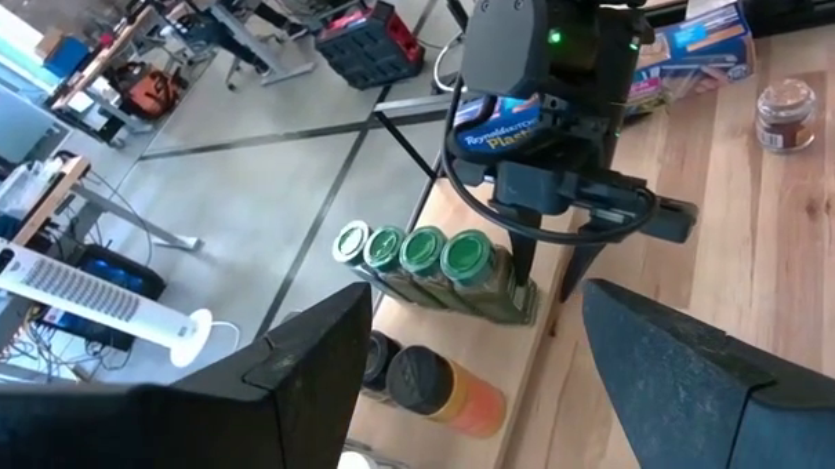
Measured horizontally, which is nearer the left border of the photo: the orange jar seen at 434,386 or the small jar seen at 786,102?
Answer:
the orange jar
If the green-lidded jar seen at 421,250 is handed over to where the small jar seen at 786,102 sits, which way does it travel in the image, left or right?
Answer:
right
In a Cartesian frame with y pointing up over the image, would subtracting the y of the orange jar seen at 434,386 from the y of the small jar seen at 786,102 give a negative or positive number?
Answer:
positive
